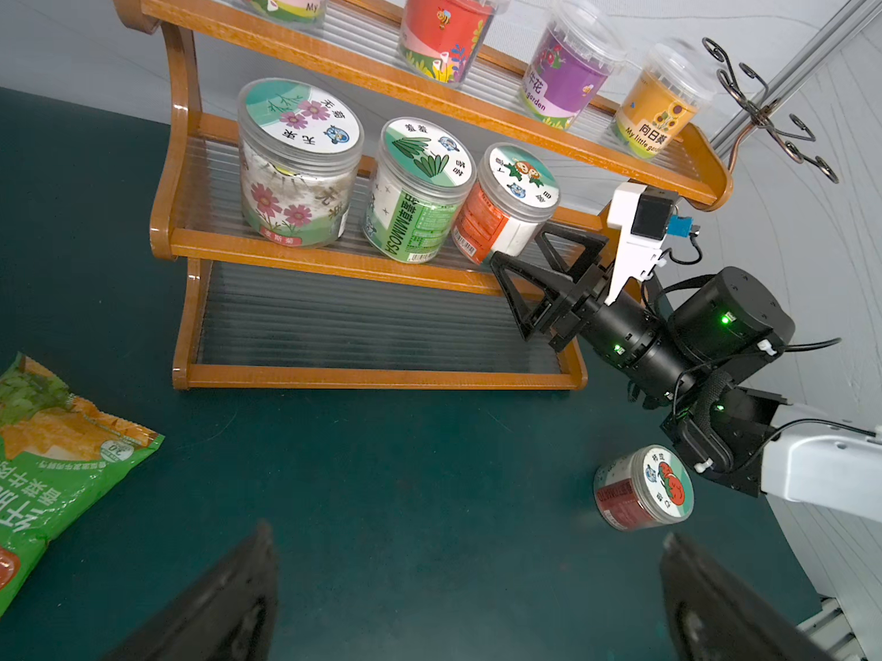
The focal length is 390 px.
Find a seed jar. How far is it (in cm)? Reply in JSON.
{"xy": [302, 138], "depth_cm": 26.3}
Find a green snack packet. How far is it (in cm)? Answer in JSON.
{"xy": [21, 462], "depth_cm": 27.5}
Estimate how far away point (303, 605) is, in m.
0.34
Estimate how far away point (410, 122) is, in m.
0.32
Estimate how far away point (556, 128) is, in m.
0.32
